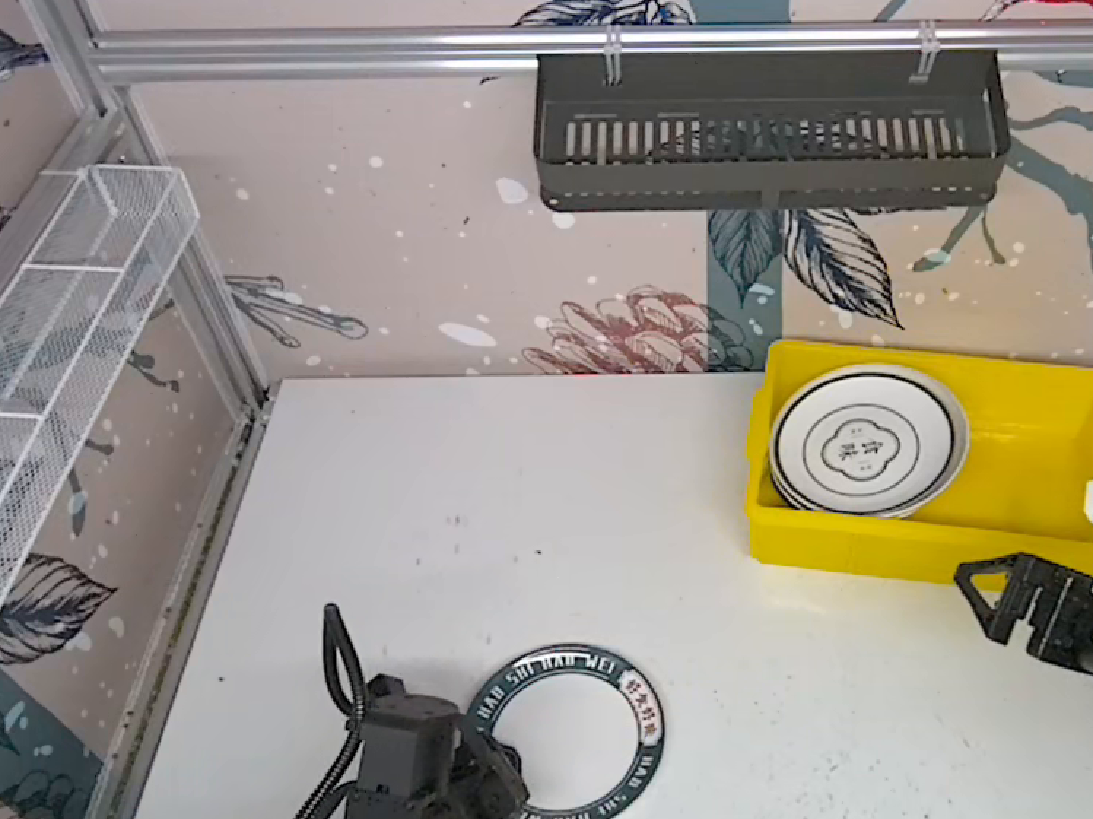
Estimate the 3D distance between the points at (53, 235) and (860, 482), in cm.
74.9
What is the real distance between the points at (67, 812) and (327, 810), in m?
0.394
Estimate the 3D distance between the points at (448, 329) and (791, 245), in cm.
41.1
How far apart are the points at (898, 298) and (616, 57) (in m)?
0.452
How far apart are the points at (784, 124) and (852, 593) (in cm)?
48.7
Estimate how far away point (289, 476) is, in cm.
118.3
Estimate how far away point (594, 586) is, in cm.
106.2
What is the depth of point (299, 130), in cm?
104.9
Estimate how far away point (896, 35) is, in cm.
96.3
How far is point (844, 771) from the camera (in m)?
0.936
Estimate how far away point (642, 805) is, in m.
0.916
